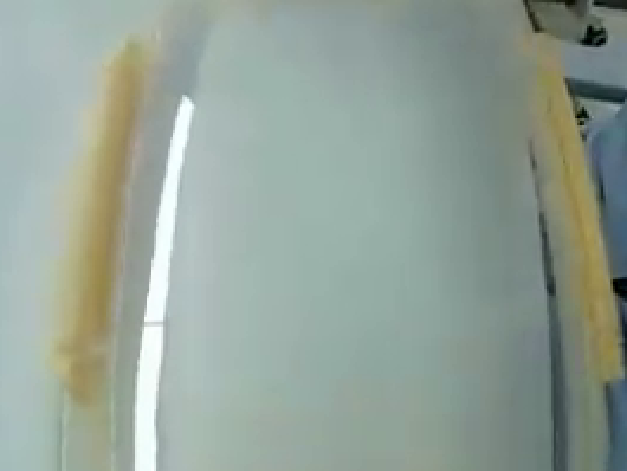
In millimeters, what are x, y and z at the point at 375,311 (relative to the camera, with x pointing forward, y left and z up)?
(132, -16, -20)

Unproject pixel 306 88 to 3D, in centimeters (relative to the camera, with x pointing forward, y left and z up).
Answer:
(16.2, 0.3, 4.9)

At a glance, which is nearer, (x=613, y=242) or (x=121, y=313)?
(x=121, y=313)

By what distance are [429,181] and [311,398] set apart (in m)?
0.072

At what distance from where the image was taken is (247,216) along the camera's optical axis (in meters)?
0.146

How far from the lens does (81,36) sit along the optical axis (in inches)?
7.36

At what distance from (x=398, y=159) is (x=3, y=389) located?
5.64 inches

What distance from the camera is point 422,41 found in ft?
0.548

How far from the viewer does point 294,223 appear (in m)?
0.143

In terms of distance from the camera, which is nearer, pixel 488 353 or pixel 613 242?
pixel 488 353

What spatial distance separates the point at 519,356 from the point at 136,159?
13.2 cm

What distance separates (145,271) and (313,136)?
2.56 inches

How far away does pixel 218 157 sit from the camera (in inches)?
6.07

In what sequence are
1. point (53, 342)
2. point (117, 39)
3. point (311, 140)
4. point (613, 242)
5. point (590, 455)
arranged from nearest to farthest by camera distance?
point (590, 455), point (53, 342), point (311, 140), point (117, 39), point (613, 242)

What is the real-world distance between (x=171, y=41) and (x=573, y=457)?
19.5cm

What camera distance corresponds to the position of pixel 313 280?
0.137m

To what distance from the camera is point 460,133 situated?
0.497 feet

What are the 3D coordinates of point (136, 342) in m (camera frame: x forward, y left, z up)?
(0.134, 0.051, -0.029)

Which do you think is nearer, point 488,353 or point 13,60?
point 488,353

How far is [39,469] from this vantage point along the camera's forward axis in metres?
0.121

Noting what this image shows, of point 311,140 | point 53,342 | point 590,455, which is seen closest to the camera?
point 590,455

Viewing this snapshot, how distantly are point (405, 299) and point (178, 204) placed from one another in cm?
7.3

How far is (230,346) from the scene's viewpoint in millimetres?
131
